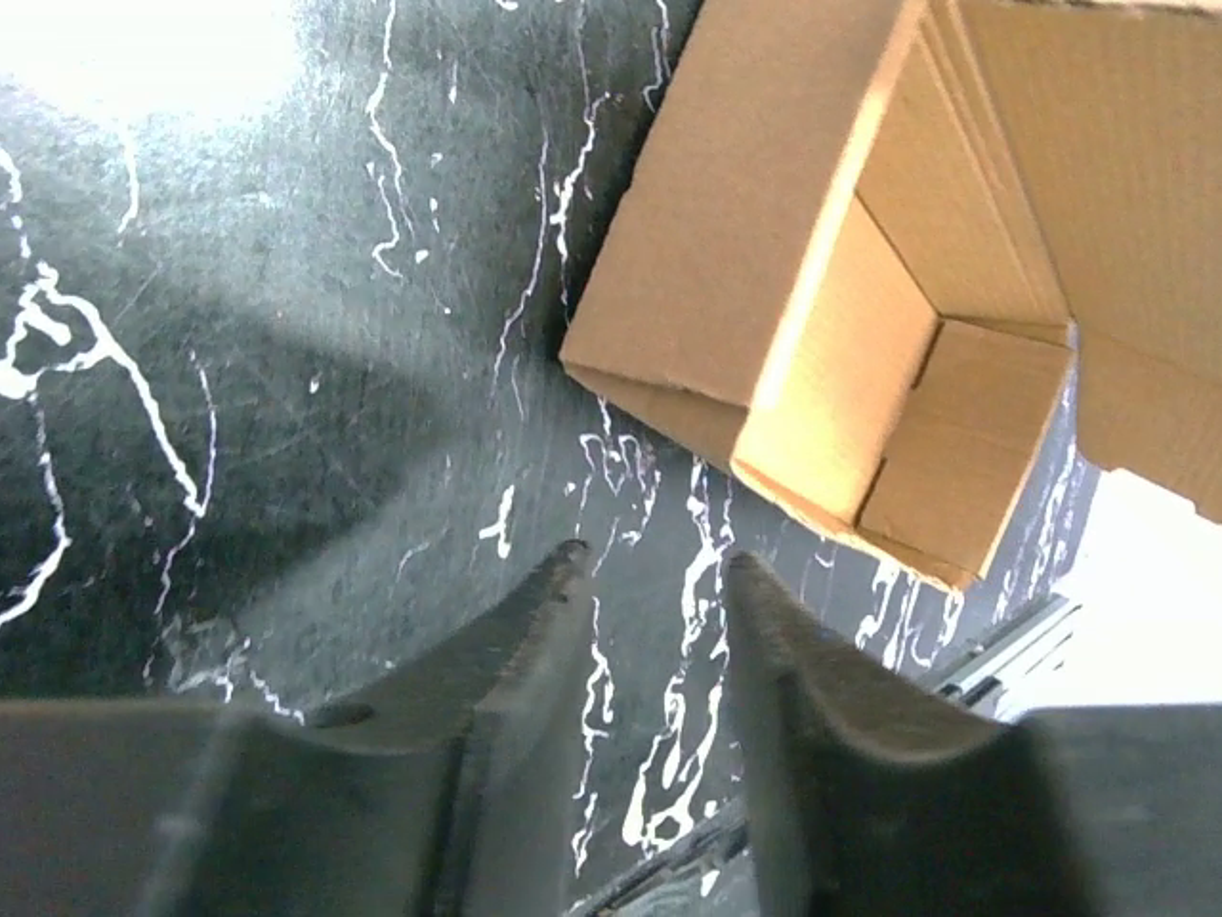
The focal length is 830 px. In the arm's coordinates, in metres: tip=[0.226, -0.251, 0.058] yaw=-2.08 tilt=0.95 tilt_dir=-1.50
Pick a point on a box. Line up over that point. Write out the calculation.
Box: pixel (949, 180)
Where the gripper would land: (497, 493)
Error right in the picture ≈ 0.122 m
Error up in the picture ≈ 0.058 m
Picture right, in the arm's axes = (cos(yaw), sin(yaw)) = (cos(-2.08), sin(-2.08)) = (-0.487, -0.873)
Picture up, in the arm's axes = (-sin(yaw), cos(yaw)) = (0.873, -0.487)
Move = error right × picture right + error up × picture up = 0.122 × (-0.487, -0.873) + 0.058 × (0.873, -0.487) = (-0.009, -0.135) m
New position = tip + move = (0.226, -0.251) + (-0.009, -0.135) = (0.217, -0.386) m
Length of the move = √((-0.009)² + (-0.135)²) = 0.135 m
Lined up to begin with (within 0.02 m)? 0.135 ≥ 0.02, so no
